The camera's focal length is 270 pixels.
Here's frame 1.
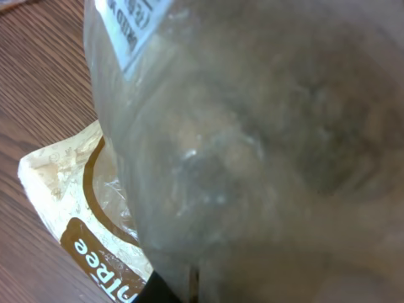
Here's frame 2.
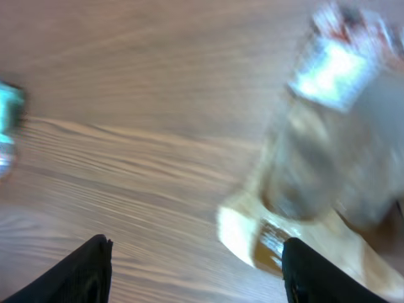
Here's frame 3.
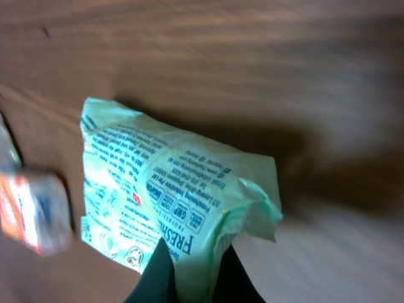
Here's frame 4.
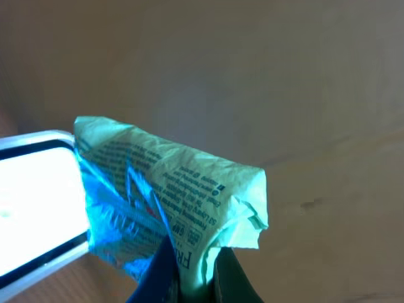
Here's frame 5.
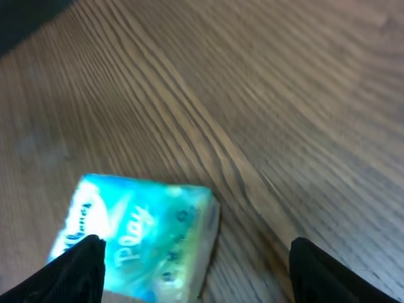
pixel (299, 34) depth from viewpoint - 176 mm.
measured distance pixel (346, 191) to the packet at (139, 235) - 100 mm.
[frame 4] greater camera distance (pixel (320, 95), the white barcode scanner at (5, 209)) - Pixel (320, 95).
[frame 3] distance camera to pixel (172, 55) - 123 mm.
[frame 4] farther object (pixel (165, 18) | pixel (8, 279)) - Pixel (165, 18).
